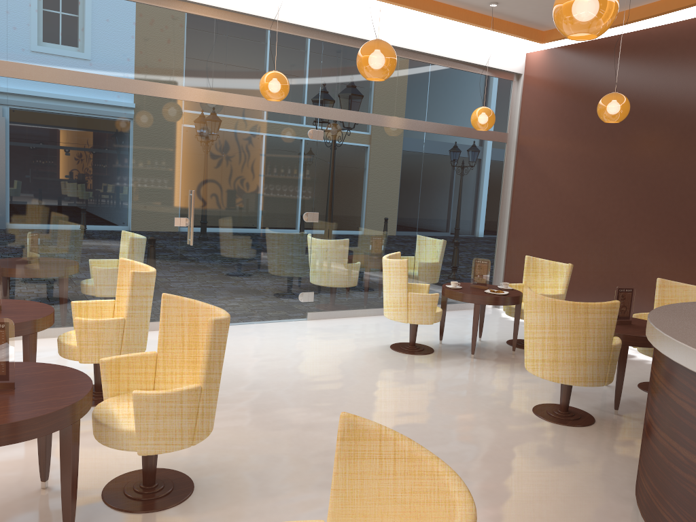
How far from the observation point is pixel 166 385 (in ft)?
11.5

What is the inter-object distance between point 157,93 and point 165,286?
2.05 metres

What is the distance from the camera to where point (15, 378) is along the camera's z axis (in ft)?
9.58

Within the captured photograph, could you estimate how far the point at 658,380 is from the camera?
3.12 metres

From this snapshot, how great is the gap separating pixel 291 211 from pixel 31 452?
4223mm

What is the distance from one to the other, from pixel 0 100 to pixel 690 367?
588cm

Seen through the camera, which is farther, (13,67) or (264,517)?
(13,67)

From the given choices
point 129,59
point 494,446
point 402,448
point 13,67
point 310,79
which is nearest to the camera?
point 402,448

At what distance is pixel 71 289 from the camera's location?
20.0ft

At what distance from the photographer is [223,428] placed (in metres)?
4.15

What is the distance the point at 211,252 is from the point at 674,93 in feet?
18.2

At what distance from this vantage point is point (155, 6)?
6153mm

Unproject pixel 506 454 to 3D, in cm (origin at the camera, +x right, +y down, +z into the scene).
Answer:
(106, 130, 404)

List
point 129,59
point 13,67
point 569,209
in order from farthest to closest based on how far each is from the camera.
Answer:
point 569,209
point 129,59
point 13,67

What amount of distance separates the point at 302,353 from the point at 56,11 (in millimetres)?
4038

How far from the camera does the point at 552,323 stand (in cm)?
448

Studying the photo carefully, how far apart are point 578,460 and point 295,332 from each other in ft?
12.1

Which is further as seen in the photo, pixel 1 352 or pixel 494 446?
pixel 494 446

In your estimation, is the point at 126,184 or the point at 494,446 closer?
the point at 494,446

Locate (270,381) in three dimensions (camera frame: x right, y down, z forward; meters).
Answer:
(-0.66, 1.04, 5.19)

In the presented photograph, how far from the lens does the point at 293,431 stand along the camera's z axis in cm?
418

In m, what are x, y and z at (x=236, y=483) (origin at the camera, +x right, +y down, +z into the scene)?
(-0.63, 1.26, 3.41)

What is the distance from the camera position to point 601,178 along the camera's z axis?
304 inches
